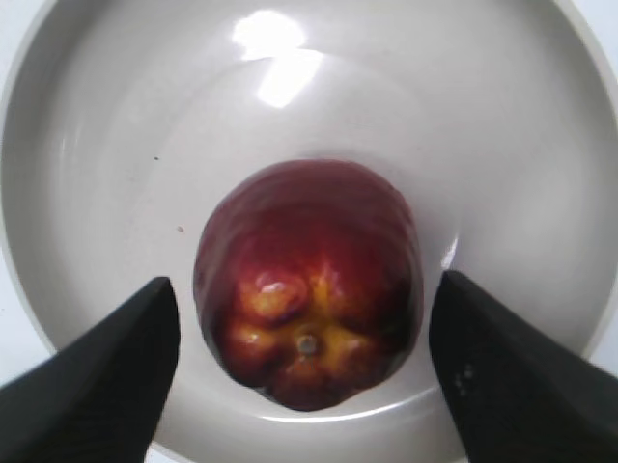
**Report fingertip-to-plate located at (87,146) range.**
About 4.2 in.

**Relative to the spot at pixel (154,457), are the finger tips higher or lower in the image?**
Higher.

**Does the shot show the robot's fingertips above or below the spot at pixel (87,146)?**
Below.

